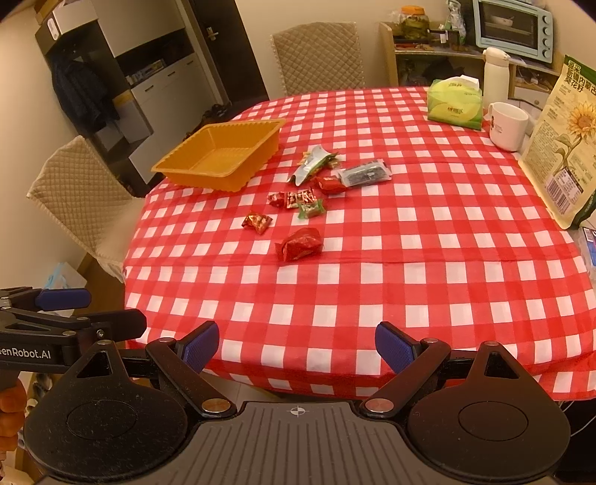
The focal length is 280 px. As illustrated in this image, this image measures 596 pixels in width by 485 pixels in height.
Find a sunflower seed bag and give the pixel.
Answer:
(566, 149)

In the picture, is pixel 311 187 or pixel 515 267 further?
pixel 311 187

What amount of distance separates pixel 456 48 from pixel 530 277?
1165mm

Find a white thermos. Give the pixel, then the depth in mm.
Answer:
[495, 73], 417 mm

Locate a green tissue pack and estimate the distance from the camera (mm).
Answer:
[455, 105], 468 mm

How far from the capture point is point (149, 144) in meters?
2.072

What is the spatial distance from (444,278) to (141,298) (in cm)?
46.0

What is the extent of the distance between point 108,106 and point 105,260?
156.4 centimetres

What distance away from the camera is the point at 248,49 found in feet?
8.177

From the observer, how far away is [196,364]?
0.100 m

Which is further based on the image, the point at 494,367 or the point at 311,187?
the point at 311,187

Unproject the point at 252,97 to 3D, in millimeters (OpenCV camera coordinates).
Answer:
(-573, -1991, 3037)

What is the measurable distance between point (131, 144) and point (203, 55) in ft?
4.751

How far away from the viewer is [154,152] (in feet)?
7.019

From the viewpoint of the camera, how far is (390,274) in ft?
1.086

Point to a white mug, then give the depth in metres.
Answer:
(507, 126), 0.381 metres

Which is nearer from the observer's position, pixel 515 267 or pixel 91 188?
pixel 515 267

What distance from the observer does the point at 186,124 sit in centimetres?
251.5

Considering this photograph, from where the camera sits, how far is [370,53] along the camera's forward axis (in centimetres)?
118.3

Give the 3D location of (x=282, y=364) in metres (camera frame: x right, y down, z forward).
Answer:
(-0.018, 0.122, 0.302)

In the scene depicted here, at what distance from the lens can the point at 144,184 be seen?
209.4 centimetres
